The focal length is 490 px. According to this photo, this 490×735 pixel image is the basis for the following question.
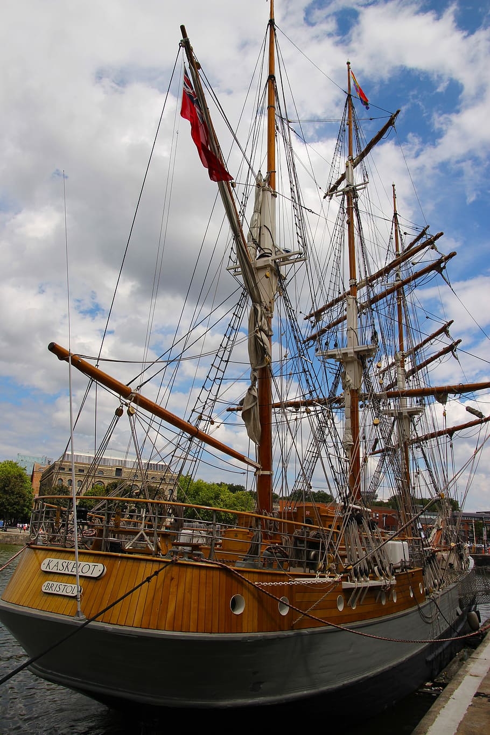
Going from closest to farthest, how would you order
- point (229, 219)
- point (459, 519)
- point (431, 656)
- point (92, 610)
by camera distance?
point (92, 610) < point (229, 219) < point (431, 656) < point (459, 519)

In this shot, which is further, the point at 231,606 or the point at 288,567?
the point at 288,567

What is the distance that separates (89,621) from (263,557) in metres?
3.19

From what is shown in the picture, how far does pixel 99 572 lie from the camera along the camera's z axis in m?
7.70

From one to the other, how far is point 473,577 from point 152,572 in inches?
996

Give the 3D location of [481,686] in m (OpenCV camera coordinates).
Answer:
(4.90, 6.62, 10.09)

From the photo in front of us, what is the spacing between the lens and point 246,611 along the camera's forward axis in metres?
8.18

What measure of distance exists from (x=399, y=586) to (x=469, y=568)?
19.8 m

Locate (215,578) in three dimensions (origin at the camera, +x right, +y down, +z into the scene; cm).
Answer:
(-48, 344, 795)

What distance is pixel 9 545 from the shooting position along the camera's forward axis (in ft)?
166

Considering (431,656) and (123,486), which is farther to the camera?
(431,656)

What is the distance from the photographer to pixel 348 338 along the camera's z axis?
2358 cm

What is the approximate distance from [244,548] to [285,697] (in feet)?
15.2

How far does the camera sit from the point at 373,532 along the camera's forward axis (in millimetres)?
13453

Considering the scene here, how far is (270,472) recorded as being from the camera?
41.9 ft

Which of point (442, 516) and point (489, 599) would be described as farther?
point (489, 599)

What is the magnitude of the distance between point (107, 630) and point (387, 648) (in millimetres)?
8090

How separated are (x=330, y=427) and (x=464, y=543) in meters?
23.5

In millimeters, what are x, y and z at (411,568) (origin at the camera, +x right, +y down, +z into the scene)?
(5311, 6417, 15477)

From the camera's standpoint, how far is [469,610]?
2480 cm

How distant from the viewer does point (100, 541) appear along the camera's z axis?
30.2 feet

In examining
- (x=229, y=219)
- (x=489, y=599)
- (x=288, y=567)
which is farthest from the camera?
(x=489, y=599)

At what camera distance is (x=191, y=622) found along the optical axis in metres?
7.50
